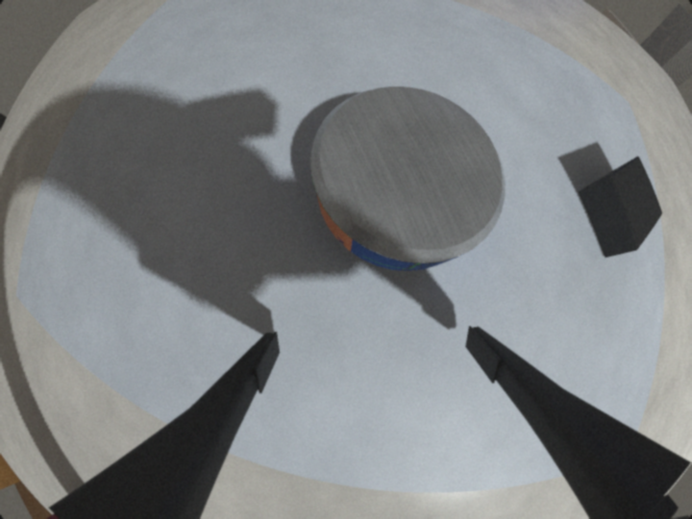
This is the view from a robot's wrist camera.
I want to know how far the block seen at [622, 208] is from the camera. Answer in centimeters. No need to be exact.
10 cm.

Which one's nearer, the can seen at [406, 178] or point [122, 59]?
The can seen at [406, 178].

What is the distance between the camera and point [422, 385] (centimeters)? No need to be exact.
12 cm.

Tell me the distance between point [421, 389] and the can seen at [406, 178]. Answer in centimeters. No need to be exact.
10 cm.

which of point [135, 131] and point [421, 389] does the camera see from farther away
Point [135, 131].

